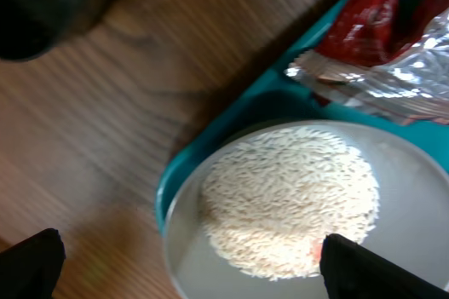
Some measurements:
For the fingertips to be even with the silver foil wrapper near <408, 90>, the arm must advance 30 millimeters.
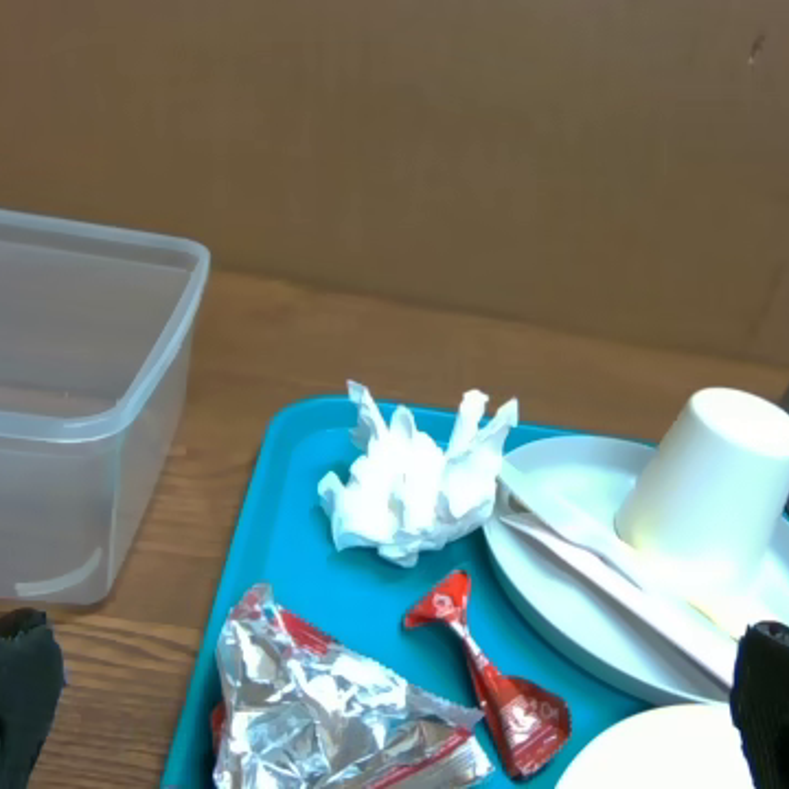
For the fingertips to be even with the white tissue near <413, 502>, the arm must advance 201 millimeters.
